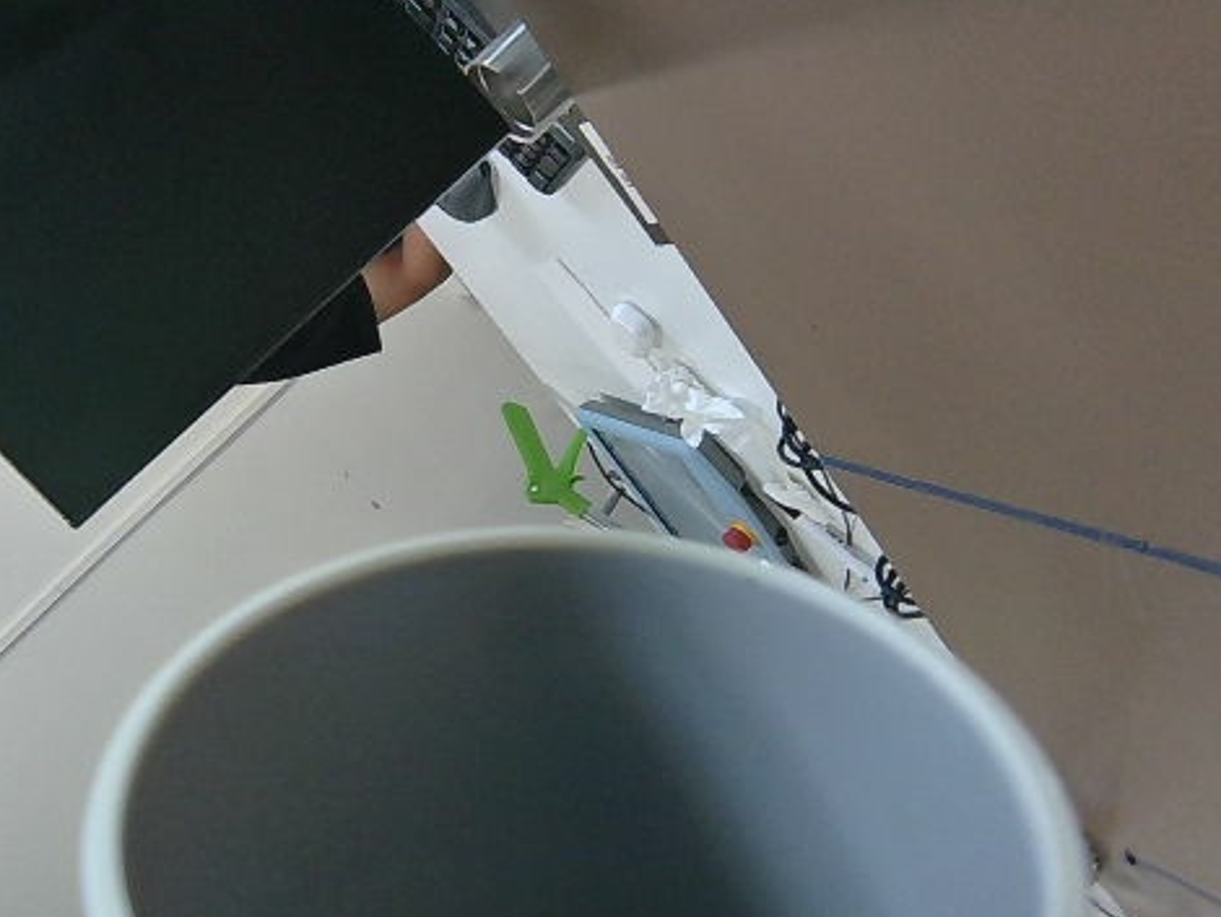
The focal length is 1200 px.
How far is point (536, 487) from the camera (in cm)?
141.9
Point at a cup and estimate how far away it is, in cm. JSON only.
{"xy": [494, 798], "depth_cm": 15.6}
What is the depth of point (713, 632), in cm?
14.2
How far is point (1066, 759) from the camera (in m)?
0.840
